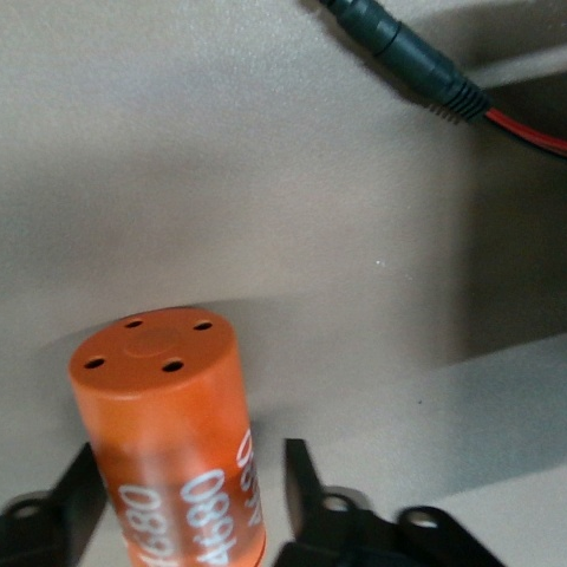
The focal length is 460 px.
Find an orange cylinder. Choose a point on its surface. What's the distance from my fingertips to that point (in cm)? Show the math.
Where the fingertips would meet: pixel (197, 461), depth ≈ 16.4 cm
Orange cylinder: pixel (157, 380), depth ≈ 10.9 cm
Ahead = object depth − fingertip depth = 10.9 − 16.4 = -5.5 cm
Right of the fingertips ≈ -0.6 cm
Down from the fingertips ≈ -4.0 cm
Straight-line distance = √(ahead² + right² + down²) = √((-5.5)² + (-0.6)² + (-4.0)²) = 6.8 cm
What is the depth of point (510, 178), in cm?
14.6
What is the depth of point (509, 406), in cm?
18.5
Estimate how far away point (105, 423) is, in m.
0.112
